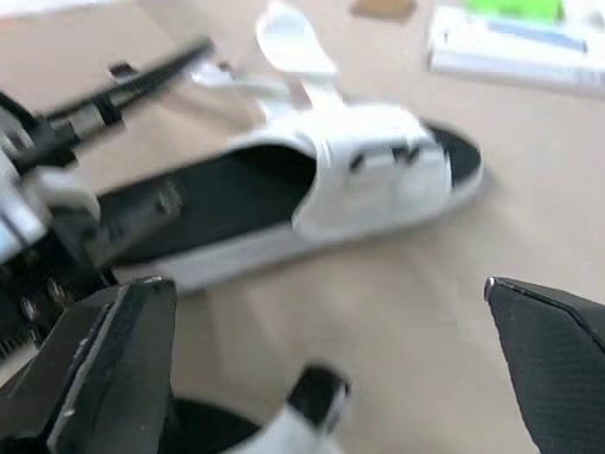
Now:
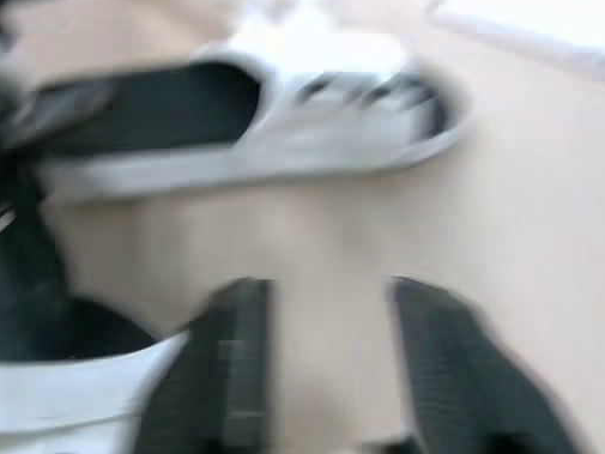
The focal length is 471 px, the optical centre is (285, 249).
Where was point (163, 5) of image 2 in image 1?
[184, 103]
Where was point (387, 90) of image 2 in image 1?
[419, 147]
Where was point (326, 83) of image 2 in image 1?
[370, 149]
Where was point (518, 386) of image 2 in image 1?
on the gripper
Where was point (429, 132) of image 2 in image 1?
[464, 178]
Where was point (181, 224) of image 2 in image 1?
[250, 308]
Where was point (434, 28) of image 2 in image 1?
[435, 78]
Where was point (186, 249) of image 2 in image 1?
[261, 332]
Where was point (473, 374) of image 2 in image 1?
on the gripper
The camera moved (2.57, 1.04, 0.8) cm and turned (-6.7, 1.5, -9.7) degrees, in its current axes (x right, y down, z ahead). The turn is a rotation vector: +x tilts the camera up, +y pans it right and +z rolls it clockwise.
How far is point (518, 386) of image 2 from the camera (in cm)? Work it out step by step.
Match in image 1: it moves with the camera, so can't triangulate
Depth by eye ≈ 6.7 cm
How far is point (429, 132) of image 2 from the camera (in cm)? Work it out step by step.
Match in image 1: (464, 178)
Lens distortion: small
Corrected for the turn = (464, 178) rotated by (6.7, -1.5, 9.7) degrees = (468, 153)
Disparity in x = 468 − 429 = 39 px
Pixels from centre = 468 − 285 = 183 px
Depth = (focal length × move right − pixels from centre × move ahead) ÷ disparity = (471 × 2.57 − 183 × 0.8) ÷ 39 = (1210.47 − 146.4) ÷ 39 = 1064.07 ÷ 39 = 27.3 cm
